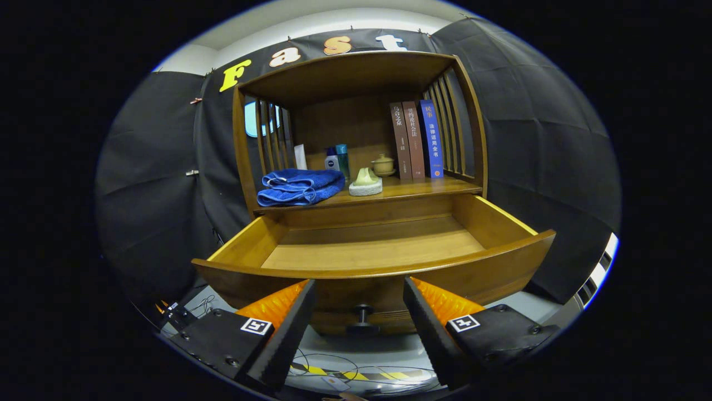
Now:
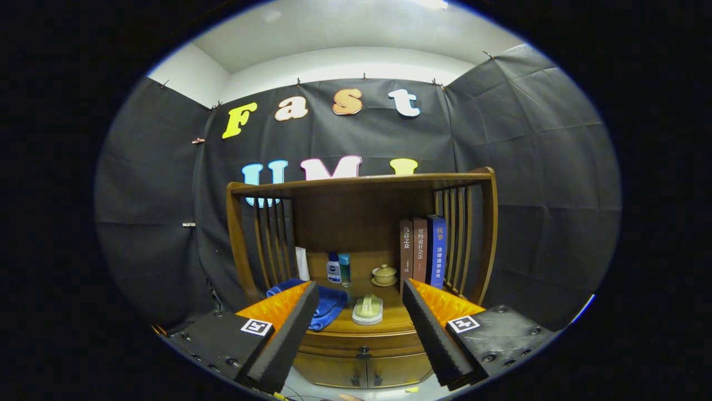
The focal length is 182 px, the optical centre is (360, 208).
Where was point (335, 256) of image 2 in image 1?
[332, 150]
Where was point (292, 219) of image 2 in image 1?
[291, 126]
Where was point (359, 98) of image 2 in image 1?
[348, 42]
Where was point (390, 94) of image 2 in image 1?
[378, 38]
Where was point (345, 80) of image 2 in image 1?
[334, 32]
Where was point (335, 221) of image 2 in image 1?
[331, 123]
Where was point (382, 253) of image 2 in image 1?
[379, 146]
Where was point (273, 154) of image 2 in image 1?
hidden
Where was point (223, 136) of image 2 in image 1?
[221, 89]
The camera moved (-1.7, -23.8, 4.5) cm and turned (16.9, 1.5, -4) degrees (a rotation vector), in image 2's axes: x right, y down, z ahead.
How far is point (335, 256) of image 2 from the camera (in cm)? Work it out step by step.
Match in image 1: (332, 150)
Lens distortion: too large to triangulate
Estimated depth ≈ 59.9 cm
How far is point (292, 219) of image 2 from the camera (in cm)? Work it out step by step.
Match in image 1: (291, 126)
Lens distortion: too large to triangulate
Estimated depth ≈ 63.7 cm
